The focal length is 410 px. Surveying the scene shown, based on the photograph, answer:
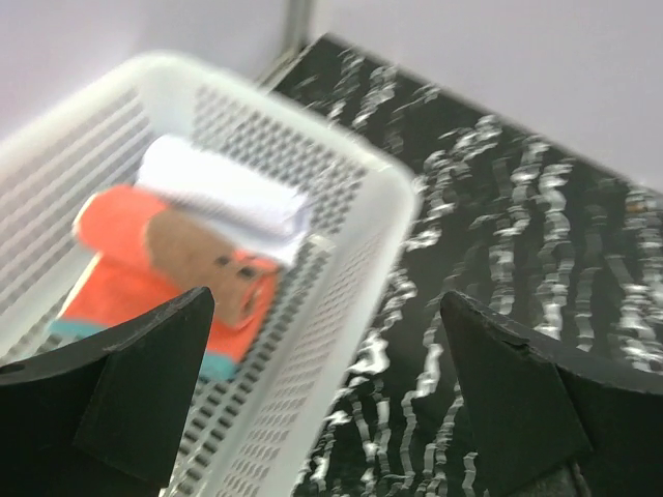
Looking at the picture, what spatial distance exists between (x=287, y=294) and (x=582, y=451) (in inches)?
12.12

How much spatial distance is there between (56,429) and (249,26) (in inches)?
19.43

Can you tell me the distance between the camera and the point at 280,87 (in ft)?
1.662

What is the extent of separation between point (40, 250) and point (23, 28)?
5.83 inches

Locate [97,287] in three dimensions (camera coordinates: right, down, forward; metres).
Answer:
(-0.182, 0.027, 0.310)

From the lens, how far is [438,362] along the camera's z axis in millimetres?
363

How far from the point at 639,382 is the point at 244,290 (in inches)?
9.34

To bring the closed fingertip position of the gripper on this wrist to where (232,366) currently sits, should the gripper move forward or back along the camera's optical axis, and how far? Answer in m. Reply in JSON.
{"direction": "forward", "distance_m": 0.136}

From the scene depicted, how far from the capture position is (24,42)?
244 millimetres

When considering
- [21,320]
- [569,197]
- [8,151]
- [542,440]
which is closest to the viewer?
[542,440]

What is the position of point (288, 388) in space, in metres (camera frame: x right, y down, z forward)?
(-0.031, 0.094, 0.277)

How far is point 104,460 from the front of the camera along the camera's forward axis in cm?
8.1

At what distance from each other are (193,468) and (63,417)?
0.247 m

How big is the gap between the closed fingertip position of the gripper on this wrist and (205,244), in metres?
0.172

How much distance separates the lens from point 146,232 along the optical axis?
0.287m

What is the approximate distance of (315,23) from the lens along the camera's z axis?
0.583 m

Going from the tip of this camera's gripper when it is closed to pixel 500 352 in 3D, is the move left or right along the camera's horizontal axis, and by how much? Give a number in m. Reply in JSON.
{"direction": "right", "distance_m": 0.044}

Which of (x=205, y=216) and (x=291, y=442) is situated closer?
(x=291, y=442)

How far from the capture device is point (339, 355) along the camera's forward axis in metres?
0.246

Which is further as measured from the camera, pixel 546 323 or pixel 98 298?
pixel 546 323

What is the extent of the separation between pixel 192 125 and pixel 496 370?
34.7cm

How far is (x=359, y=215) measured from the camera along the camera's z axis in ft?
1.189

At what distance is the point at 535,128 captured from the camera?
57.2cm

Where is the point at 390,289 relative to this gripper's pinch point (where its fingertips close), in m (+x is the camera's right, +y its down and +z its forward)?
(0.057, 0.017, 0.242)

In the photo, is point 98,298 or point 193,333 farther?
point 98,298

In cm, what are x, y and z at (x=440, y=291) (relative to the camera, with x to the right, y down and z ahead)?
(10.7, 3.9, 40.2)

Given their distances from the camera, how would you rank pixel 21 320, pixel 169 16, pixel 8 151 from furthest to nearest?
pixel 169 16
pixel 21 320
pixel 8 151
